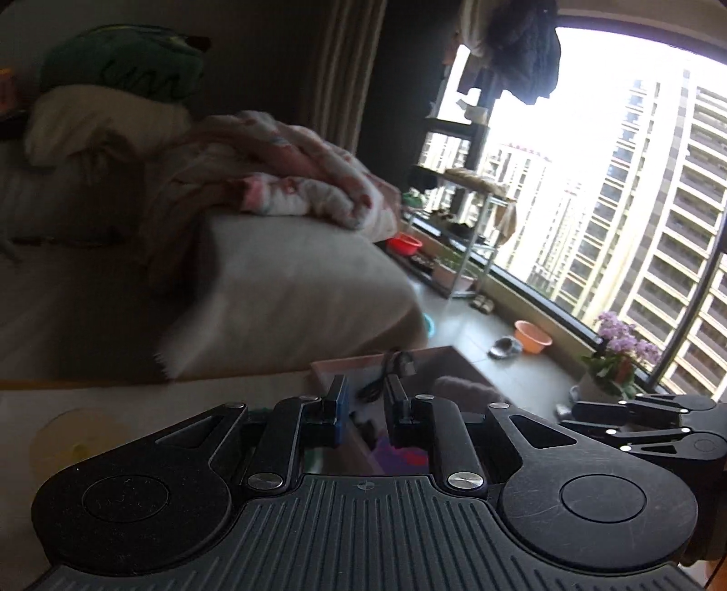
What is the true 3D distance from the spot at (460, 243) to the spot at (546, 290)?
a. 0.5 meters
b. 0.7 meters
b. 0.7 meters
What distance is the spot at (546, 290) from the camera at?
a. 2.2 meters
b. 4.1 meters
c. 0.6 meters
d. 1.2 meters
a. 2.2 meters
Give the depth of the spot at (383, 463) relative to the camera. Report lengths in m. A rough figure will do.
0.3 meters.
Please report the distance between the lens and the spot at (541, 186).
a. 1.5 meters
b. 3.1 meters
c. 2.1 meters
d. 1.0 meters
c. 2.1 meters
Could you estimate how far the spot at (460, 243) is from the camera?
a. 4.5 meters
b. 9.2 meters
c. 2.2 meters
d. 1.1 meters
c. 2.2 meters
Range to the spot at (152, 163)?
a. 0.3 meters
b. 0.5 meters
b. 0.5 meters
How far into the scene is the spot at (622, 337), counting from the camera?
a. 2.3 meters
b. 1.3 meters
b. 1.3 meters
